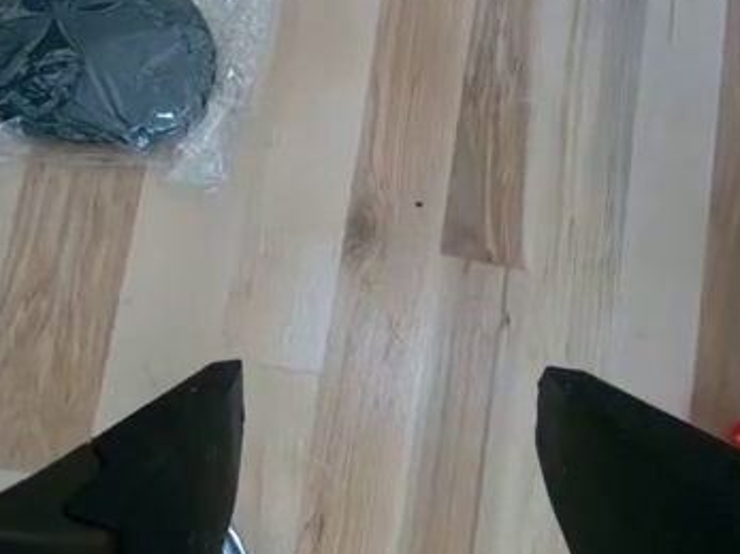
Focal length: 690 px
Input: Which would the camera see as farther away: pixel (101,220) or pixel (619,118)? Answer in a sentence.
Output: Comparing how far pixel (101,220) and pixel (619,118) are from the camera, the farther is pixel (619,118).
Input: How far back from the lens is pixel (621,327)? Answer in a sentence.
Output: Pixel (621,327) is at a depth of 327 millimeters.
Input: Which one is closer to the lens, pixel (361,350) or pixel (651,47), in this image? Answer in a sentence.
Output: Comparing how far pixel (361,350) and pixel (651,47) are from the camera, the nearer is pixel (361,350).
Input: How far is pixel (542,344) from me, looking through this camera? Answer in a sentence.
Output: The range from the camera to pixel (542,344) is 317 millimeters.
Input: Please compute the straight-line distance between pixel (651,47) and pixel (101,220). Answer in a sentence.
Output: Between pixel (651,47) and pixel (101,220), the distance is 271 millimeters.
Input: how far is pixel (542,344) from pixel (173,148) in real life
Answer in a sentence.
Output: Pixel (542,344) lies at a distance from pixel (173,148) of about 183 millimeters.
